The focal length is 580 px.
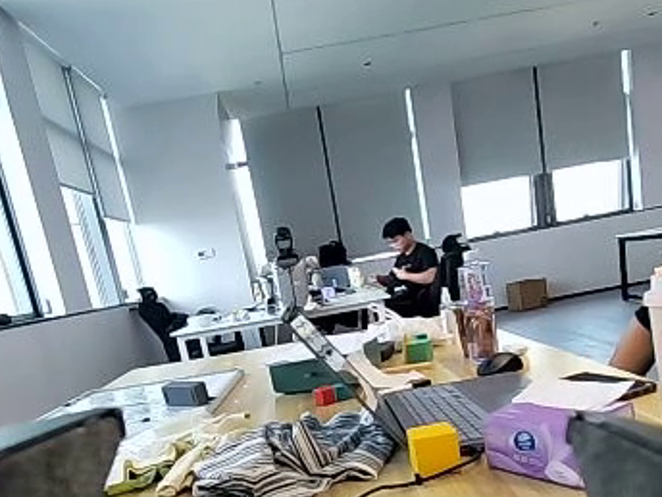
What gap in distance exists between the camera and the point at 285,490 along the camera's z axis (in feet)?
1.99

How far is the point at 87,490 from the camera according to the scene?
0.08 metres

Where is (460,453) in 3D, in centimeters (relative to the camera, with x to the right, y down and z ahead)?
(15.5, 24.1, 65.8)

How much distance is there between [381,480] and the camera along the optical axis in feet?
2.04

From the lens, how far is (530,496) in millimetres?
528

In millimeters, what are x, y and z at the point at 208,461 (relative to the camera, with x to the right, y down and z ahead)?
(-150, 258, 675)

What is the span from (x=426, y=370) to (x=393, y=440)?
40.3cm

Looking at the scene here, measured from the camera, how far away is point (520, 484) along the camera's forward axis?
0.56 m

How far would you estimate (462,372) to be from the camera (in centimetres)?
103.7

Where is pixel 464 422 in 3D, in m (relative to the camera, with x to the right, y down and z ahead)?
(0.177, 0.228, 0.738)

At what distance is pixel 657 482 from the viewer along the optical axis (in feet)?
0.21

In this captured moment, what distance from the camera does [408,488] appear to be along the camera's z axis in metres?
0.59

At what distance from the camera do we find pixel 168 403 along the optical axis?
1.17 meters
